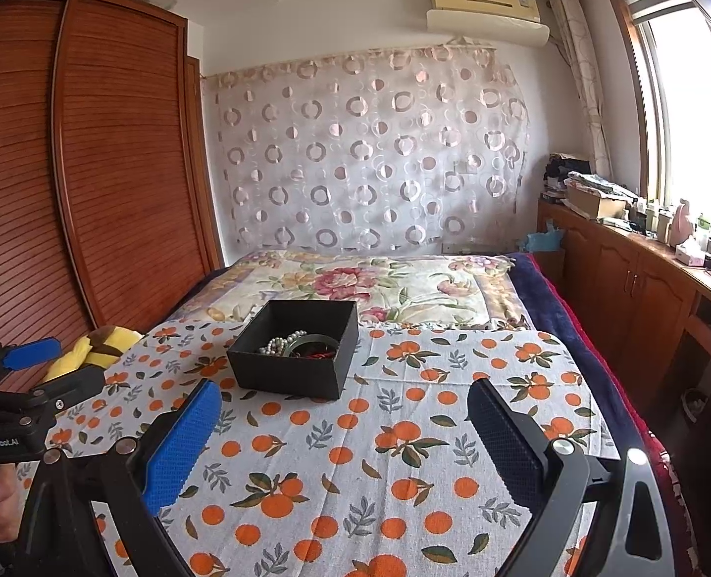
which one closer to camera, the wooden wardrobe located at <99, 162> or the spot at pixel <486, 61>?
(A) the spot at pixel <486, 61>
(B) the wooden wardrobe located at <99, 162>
B
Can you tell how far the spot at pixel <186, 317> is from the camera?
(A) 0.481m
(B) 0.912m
B
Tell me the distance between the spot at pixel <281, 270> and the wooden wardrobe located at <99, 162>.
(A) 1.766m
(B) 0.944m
B
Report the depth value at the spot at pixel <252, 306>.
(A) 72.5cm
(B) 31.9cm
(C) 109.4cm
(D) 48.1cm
C
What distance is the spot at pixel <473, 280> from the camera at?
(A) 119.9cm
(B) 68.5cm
A
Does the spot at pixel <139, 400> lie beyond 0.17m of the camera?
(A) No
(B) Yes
B
